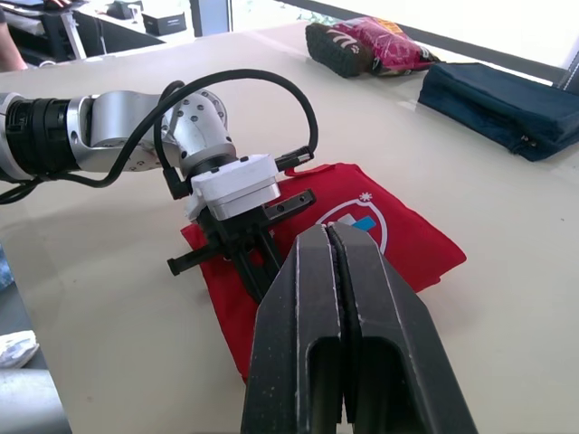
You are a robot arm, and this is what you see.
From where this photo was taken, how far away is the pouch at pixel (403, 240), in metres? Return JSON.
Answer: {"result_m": 0.30}
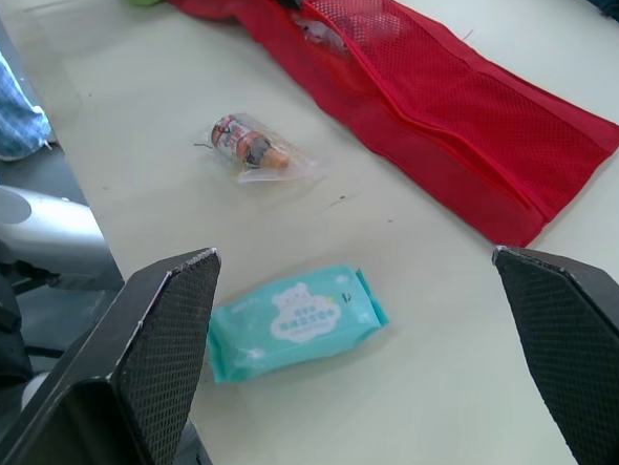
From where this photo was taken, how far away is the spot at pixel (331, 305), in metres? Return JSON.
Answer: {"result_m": 0.24}
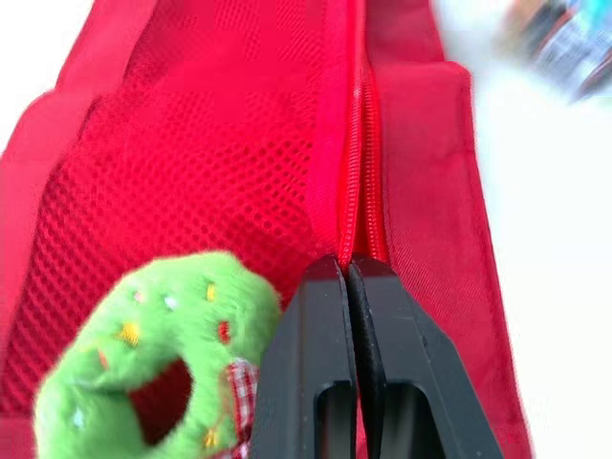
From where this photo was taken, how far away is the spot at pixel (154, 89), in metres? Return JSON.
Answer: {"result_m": 0.16}
